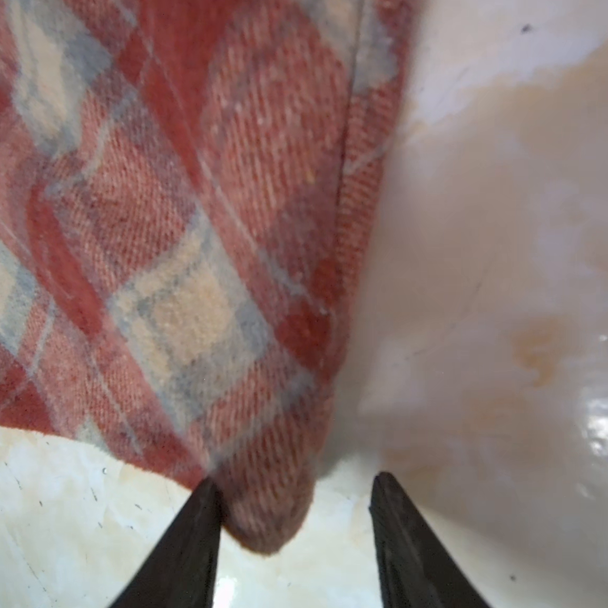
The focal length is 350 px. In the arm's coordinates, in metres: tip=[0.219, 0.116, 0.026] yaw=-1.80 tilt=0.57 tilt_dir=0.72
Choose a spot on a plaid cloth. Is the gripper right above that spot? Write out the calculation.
Plaid cloth: at (93, 172)
Spot straight below the gripper: (291, 495)
Gap right in the image ≈ -0.067 m
Gap up in the image ≈ 0.082 m
Image right, in the arm's axes = (cos(yaw), sin(yaw)) = (cos(-1.80), sin(-1.80)) = (-0.227, -0.974)
Image up, in the arm's axes = (-sin(yaw), cos(yaw)) = (0.974, -0.227)
Move = gap right * image right + gap up * image up = -0.067 * (-0.227, -0.974) + 0.082 * (0.974, -0.227) = (0.095, 0.047) m
New position = tip + move = (0.219, 0.116) + (0.095, 0.047) = (0.314, 0.163) m
Distance to move = sqrt(0.095^2 + 0.047^2) = 0.106 m
Lined up (within 0.02 m)? 0.106 >= 0.02, so no
